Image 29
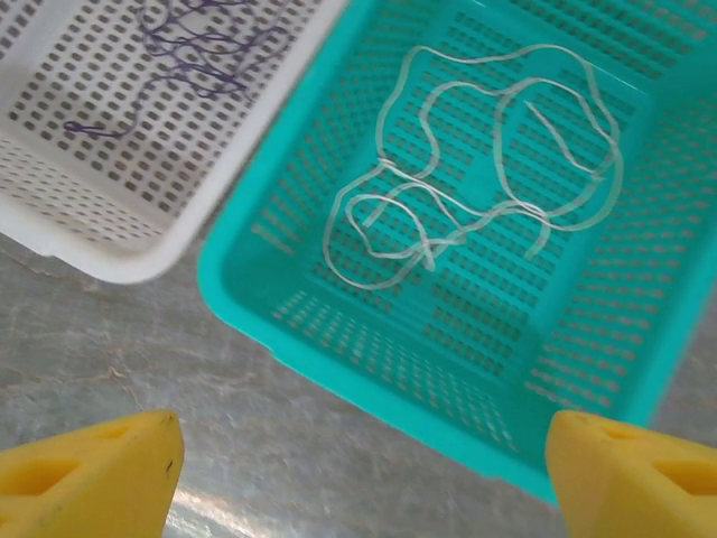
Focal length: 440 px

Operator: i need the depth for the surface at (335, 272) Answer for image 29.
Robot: 33.6 cm
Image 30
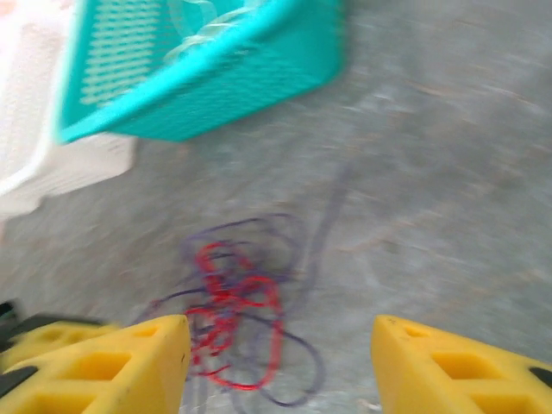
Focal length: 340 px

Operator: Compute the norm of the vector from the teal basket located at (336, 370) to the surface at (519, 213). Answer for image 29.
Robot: 20.5 cm
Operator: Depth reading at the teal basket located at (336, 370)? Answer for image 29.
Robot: 23.7 cm
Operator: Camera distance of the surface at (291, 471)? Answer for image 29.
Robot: 33.4 cm
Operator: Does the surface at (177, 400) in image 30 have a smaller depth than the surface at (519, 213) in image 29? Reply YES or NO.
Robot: YES
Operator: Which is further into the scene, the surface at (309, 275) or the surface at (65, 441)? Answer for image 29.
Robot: the surface at (309, 275)
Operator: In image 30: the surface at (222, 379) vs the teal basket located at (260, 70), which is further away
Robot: the surface at (222, 379)
